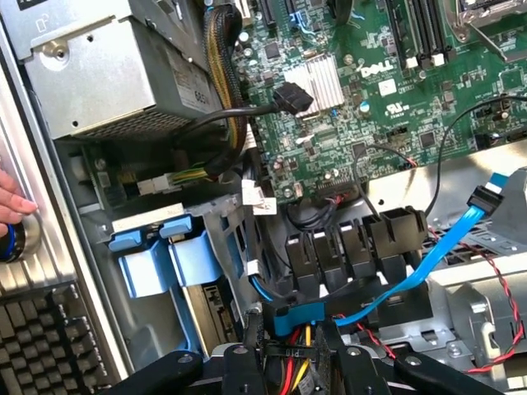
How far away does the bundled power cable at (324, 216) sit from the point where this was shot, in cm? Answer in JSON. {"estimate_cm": 29.3}
